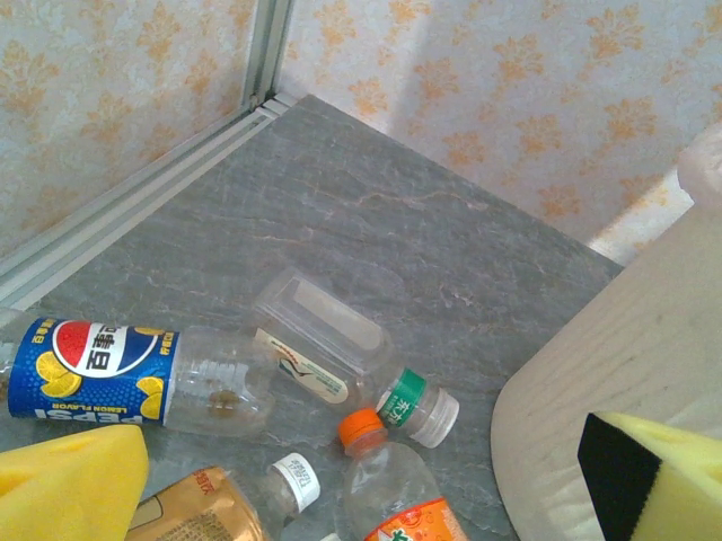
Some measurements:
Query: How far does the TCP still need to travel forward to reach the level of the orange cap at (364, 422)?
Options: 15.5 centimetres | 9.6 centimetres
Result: 15.5 centimetres
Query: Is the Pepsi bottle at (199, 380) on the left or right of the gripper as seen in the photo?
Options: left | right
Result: left
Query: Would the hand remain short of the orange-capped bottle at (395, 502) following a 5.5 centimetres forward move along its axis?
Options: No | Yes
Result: Yes
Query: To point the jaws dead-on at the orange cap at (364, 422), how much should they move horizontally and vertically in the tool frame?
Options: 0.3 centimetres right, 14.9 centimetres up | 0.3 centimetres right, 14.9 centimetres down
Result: 0.3 centimetres right, 14.9 centimetres down
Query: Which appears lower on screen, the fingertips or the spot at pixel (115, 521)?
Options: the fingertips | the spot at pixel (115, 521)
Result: the spot at pixel (115, 521)
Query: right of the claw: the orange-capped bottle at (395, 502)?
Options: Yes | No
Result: Yes
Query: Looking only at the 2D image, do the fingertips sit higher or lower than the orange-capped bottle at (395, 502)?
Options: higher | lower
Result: higher
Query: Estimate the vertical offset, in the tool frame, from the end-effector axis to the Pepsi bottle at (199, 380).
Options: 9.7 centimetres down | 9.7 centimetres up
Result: 9.7 centimetres down
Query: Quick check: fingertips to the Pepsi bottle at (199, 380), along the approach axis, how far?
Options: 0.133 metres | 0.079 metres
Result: 0.133 metres
